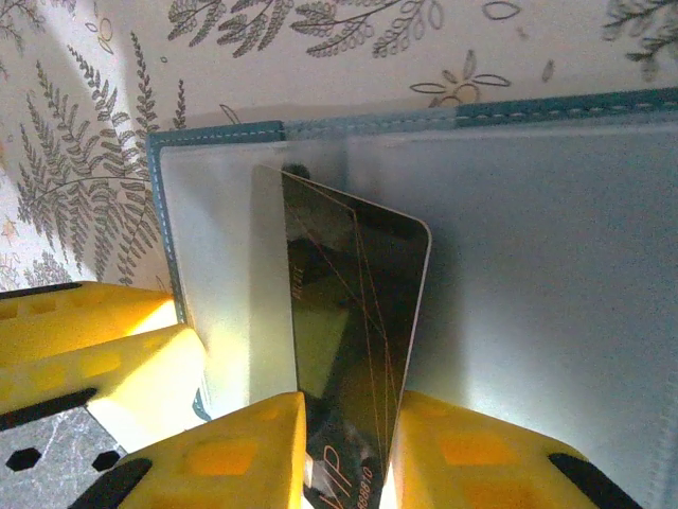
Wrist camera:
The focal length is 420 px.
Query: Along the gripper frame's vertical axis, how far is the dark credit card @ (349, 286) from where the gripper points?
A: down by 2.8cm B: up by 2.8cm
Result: B
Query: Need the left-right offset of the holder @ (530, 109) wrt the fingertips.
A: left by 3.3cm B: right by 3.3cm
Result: B
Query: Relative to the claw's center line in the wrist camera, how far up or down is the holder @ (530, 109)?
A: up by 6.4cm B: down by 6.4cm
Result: A
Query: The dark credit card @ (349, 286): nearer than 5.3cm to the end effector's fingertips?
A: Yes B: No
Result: A
